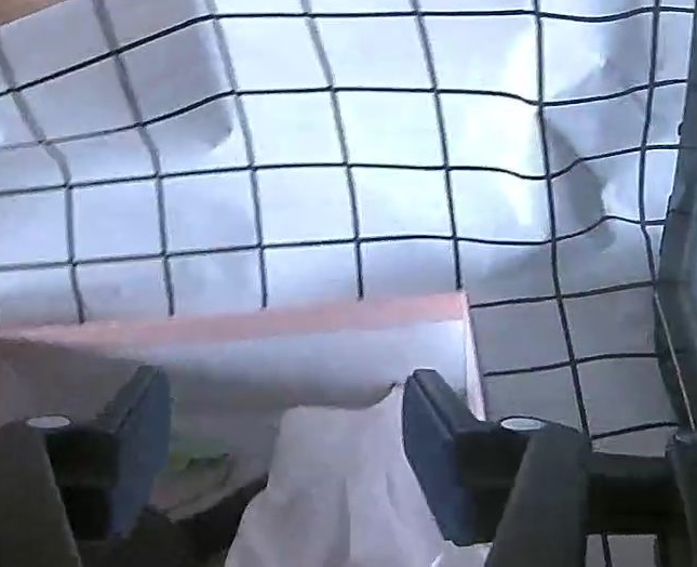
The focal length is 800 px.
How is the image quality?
Soft and slightly blurry
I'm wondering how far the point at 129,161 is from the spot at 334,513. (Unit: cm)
19.5 centimeters
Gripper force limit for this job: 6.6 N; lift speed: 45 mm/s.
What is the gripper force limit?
6.6 N
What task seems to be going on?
The gripper seems to be handling a crumpled white item at an open pink-edged box.
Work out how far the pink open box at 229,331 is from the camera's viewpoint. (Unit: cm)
31.0 centimeters
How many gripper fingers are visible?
Two
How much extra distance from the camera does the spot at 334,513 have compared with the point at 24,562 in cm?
25.2 centimeters
